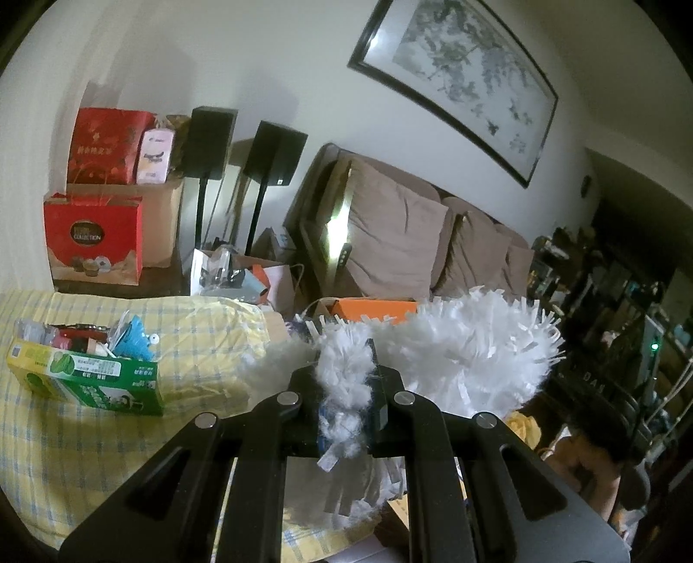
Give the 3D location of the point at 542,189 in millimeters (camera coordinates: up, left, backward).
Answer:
(797, -1753, -1796)

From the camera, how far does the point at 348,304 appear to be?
1.526 feet

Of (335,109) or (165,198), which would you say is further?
(335,109)

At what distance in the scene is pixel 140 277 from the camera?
0.62m

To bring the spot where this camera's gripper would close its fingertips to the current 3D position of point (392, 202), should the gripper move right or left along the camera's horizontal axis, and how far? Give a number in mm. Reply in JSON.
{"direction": "right", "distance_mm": 192}

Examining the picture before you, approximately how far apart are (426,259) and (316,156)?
66.9 centimetres

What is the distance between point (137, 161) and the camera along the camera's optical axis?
1.703 feet

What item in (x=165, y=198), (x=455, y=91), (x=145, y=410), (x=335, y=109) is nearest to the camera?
(x=145, y=410)

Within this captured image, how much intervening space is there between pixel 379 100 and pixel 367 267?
785 mm

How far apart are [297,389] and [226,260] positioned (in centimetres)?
74.4

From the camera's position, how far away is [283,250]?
0.98 metres

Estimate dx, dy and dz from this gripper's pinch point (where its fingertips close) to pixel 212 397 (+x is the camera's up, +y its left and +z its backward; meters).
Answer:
(-0.113, 0.164, -0.150)

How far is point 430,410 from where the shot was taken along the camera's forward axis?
0.231ft

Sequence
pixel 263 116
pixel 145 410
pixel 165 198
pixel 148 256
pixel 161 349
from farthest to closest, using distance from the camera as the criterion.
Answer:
pixel 263 116, pixel 148 256, pixel 165 198, pixel 161 349, pixel 145 410

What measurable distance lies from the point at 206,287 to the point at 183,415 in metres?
0.47

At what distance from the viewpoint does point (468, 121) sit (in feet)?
4.01

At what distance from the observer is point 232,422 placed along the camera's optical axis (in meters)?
0.07

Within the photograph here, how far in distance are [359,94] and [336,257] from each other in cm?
81.3

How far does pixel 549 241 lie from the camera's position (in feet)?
6.89

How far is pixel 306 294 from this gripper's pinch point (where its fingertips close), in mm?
694

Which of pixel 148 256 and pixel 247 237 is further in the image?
pixel 247 237

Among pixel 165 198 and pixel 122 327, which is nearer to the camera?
pixel 122 327

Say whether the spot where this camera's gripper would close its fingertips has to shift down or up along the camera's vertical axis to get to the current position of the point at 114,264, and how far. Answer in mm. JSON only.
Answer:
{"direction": "up", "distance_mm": 75}

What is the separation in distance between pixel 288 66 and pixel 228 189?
1.927 feet

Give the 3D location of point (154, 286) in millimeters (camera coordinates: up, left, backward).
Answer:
(-19, 542, -626)

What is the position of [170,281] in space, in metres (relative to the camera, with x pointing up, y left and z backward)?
(-0.007, 0.516, -0.670)

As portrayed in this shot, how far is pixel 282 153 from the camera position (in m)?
0.84
